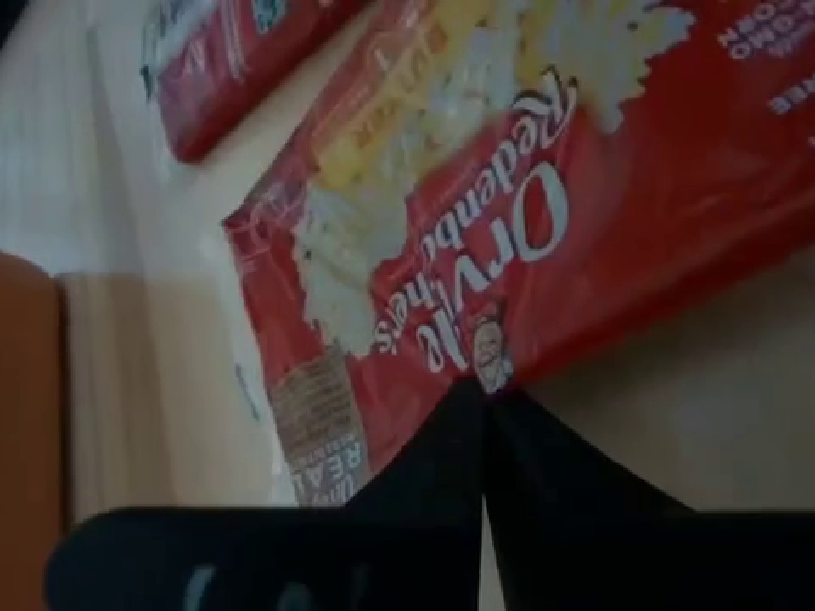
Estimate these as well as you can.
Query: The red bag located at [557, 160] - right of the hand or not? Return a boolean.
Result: True
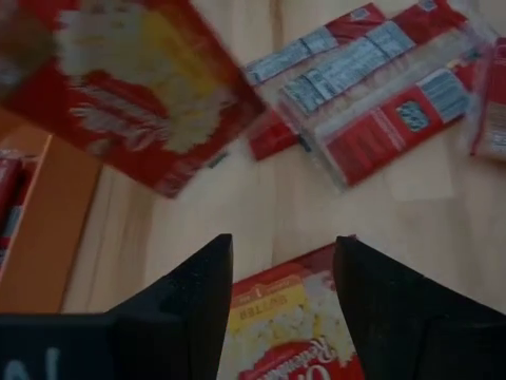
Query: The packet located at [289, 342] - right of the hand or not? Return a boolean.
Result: True
